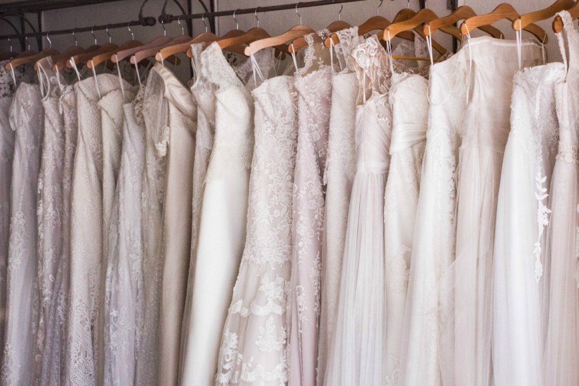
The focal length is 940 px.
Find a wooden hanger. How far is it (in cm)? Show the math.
Location: (499, 16)
Edge pixels: (463, 21), (544, 30)
Size in the image = sqrt((544 - 463)^2 + (30 - 21)^2) = 81 px
Physical size: about 30.0 cm
Depth = focal length * physical size / size in the image = 940 * 30.0 / 81 = 348.1 cm
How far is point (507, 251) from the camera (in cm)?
320.8
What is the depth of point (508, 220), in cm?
321.8
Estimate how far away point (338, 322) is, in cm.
344.1
